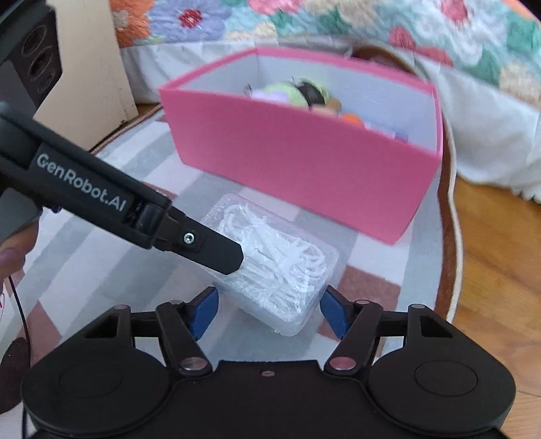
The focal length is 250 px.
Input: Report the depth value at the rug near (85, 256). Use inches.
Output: Roughly 9.0 in.
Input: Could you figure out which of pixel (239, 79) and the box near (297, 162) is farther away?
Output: Pixel (239, 79).
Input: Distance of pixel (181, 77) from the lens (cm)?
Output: Roughly 24.7 cm.
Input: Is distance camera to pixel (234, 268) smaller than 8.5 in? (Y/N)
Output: Y.
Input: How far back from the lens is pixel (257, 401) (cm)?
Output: Roughly 4.5 cm.
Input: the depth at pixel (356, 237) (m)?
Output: Roughly 0.234 m.
